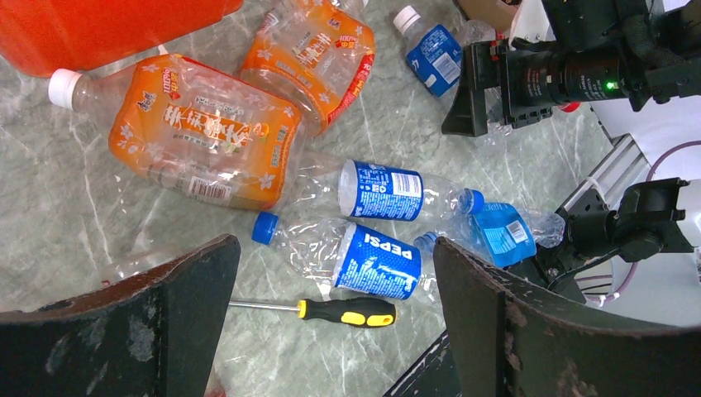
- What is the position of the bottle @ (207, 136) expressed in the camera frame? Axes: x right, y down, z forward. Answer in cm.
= (-11.6, -5.3, 29.2)
